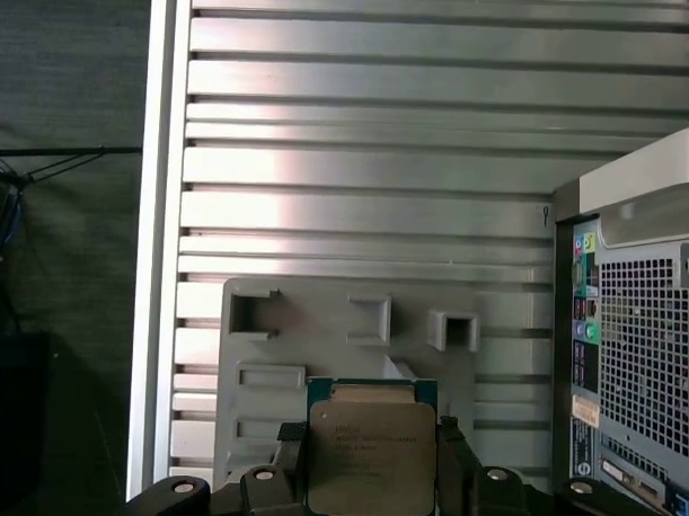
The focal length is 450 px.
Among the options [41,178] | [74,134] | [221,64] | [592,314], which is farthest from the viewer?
[74,134]

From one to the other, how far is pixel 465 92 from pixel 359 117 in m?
0.098

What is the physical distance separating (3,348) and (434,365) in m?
1.140

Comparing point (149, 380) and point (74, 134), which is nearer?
point (149, 380)

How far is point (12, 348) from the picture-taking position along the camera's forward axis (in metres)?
1.094

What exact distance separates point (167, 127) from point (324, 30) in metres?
0.166

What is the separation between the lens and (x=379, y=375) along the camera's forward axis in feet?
1.242

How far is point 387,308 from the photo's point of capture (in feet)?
1.124

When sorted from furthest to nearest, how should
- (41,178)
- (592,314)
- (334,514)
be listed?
(41,178) → (592,314) → (334,514)

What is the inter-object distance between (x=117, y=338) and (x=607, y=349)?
1229mm

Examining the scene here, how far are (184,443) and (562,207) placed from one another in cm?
37.5

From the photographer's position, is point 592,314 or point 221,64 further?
point 221,64

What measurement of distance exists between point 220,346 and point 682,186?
34.0 cm

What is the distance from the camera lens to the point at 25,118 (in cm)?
128.1

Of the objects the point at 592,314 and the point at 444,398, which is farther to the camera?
the point at 444,398

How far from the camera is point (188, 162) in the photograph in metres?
0.397

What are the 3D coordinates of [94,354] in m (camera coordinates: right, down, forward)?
(-0.691, 0.266, 1.222)

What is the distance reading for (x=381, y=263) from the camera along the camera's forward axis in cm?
39.1

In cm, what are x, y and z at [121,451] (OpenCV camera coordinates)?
(-61.1, 52.9, 120.5)

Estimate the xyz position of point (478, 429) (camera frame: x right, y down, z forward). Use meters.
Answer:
(0.116, 0.148, 0.383)

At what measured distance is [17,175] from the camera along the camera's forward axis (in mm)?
1146

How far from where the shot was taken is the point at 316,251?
0.392 metres

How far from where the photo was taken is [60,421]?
120.7cm
